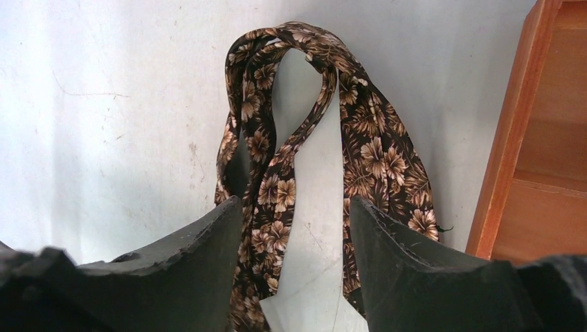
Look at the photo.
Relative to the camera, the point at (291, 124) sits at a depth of 25.2cm.
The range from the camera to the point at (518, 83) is 14.4cm.
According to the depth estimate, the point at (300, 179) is 25.6cm from the camera.
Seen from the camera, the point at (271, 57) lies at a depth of 22.7cm.
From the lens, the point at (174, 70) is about 30.5cm away.
